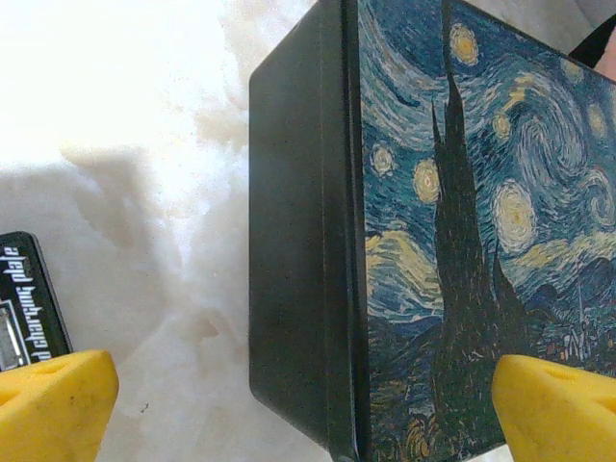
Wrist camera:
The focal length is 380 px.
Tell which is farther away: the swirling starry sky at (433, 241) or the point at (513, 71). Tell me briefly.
The point at (513, 71) is further.
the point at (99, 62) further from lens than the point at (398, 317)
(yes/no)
yes
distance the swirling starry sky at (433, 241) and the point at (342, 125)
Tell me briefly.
I'd say 5.2 cm.
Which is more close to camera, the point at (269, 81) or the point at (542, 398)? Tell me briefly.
That's the point at (542, 398).
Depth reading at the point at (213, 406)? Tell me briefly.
The camera is 17.3 cm from the point at (213, 406).
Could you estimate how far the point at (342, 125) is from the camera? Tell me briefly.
12.0 cm, roughly.
